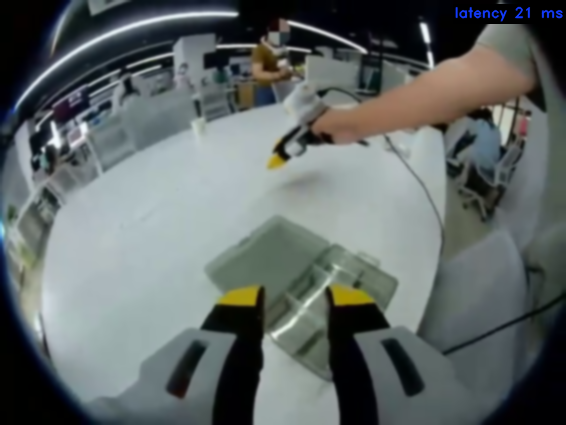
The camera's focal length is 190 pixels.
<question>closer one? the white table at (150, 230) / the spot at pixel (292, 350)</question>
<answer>The spot at pixel (292, 350).</answer>
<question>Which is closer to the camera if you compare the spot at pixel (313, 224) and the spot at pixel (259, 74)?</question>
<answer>The spot at pixel (313, 224).</answer>
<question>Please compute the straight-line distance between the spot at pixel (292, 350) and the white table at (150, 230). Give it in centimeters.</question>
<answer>37.4 centimeters.</answer>
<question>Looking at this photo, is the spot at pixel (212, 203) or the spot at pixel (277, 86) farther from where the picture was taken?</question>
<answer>The spot at pixel (277, 86).</answer>
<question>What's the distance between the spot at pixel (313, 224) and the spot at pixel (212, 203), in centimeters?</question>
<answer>23.0 centimeters.</answer>
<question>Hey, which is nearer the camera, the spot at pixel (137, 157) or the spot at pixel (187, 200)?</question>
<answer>The spot at pixel (187, 200).</answer>
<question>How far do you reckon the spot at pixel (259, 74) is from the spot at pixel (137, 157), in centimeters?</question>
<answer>109.3 centimeters.</answer>
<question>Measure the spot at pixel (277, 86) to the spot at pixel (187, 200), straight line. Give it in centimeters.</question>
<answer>124.0 centimeters.</answer>
